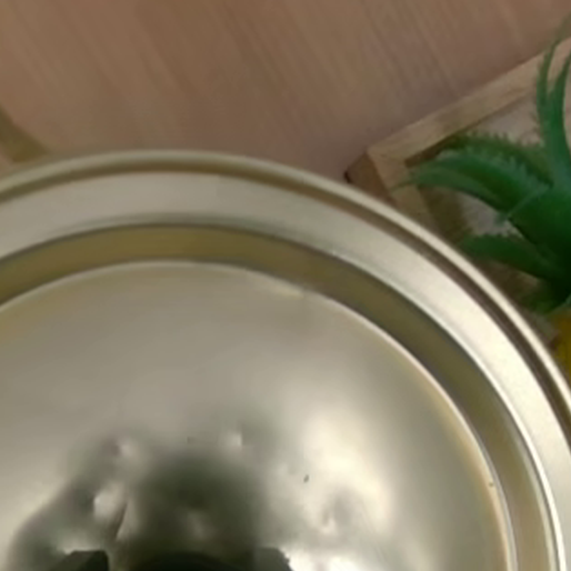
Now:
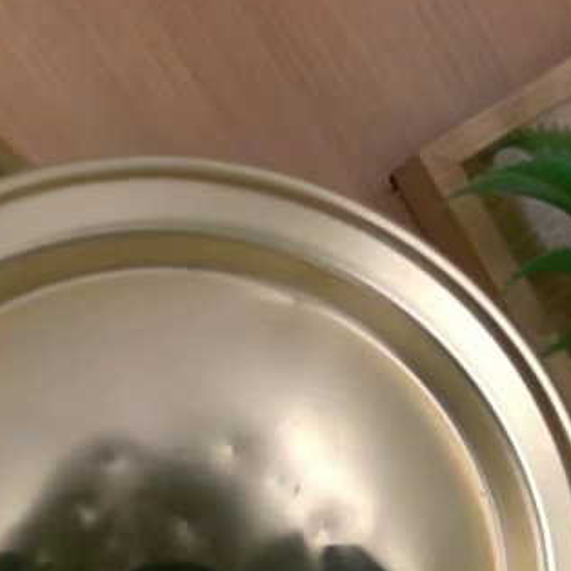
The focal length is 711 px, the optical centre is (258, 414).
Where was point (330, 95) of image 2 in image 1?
[292, 97]
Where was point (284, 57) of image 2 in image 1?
[253, 61]
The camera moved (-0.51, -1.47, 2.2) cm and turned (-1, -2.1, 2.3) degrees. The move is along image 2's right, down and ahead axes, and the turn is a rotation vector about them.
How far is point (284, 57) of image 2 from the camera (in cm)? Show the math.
Match in image 1: (253, 61)
Lens distortion: small
Corrected for the turn = (253, 61) rotated by (1, 2.1, -2.3) degrees = (265, 45)
Shift in x = 265 - 284 = -19 px
Pixels from centre = 265 - 258 = 7 px
Depth = (focal length · move right - pixels from centre · move ahead) / shift = (711 · (-0.51) - 7 · 2.2) / (-19) = (-362.61 - 15.4) / (-19) = -378.01 / (-19) = 19.9 cm
